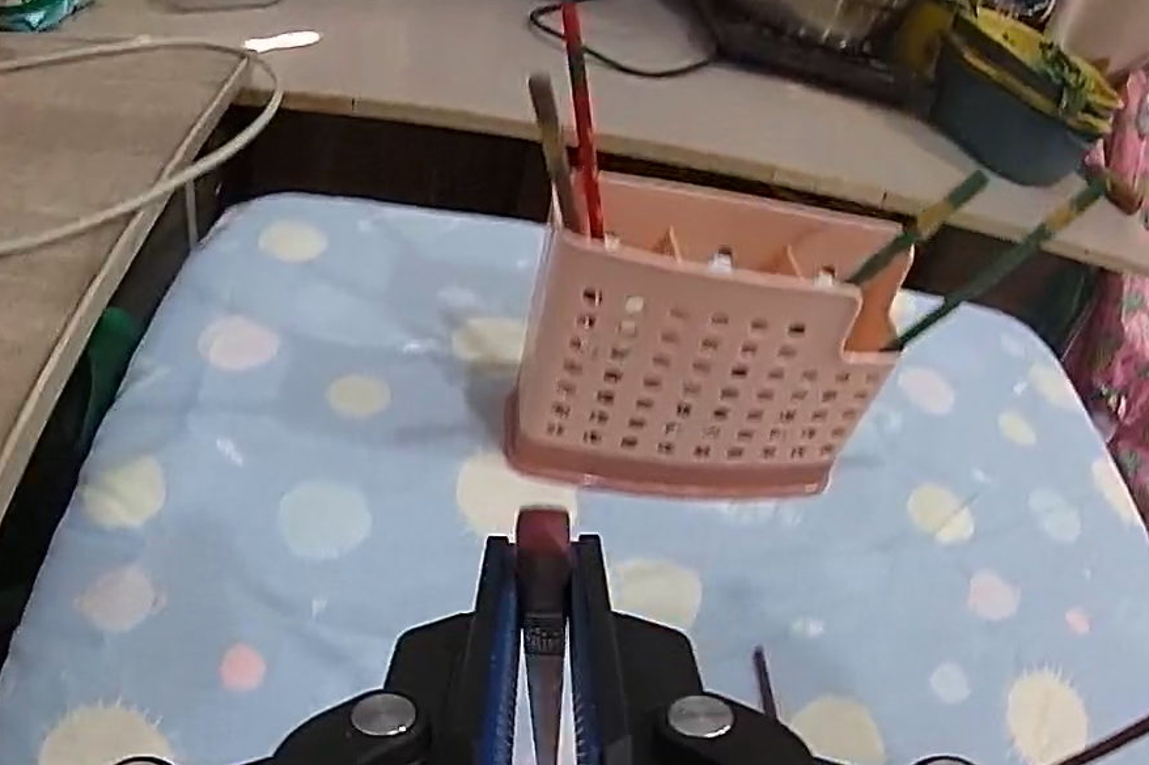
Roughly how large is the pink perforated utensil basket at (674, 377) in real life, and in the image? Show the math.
True size: about 15.8 cm
Edge pixels: (685, 495), (730, 194)
Size in the image = sqrt((730 - 685)^2 + (495 - 194)^2) = 304 px
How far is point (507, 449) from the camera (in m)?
0.422
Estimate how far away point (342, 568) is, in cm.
35.0
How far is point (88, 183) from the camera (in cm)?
42.0
